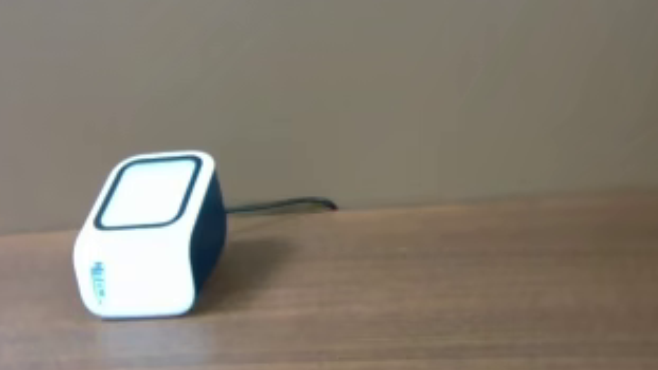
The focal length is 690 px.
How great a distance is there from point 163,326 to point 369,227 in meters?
0.20

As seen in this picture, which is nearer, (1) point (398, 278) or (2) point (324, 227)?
(1) point (398, 278)

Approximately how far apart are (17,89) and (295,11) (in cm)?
27.0

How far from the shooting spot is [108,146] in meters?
0.67

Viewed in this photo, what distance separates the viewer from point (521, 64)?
57.4cm

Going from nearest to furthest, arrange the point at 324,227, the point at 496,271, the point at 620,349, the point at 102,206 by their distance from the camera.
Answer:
the point at 620,349 < the point at 496,271 < the point at 102,206 < the point at 324,227

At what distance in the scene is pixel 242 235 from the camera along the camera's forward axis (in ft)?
2.07

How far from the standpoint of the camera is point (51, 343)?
50.8 centimetres

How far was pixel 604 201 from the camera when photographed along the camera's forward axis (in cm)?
58.5

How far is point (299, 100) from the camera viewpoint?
0.62 m

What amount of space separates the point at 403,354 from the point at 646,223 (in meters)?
0.25

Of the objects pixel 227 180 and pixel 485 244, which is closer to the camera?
pixel 485 244

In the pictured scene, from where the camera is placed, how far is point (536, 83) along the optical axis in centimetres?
57.9

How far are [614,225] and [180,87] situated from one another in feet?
1.29

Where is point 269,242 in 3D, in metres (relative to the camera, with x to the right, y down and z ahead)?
(-0.050, 0.051, 0.608)

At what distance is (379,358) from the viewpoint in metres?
0.43

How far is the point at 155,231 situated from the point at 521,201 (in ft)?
1.04

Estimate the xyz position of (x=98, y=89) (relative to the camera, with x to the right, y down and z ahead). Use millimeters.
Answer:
(-205, -85, 647)

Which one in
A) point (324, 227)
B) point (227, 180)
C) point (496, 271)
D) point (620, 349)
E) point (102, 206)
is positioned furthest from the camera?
point (227, 180)

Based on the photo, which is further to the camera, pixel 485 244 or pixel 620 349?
pixel 485 244

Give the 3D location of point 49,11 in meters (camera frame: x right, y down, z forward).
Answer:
(-0.238, -0.148, 0.624)

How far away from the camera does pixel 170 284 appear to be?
50.3cm

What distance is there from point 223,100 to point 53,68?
0.505 ft
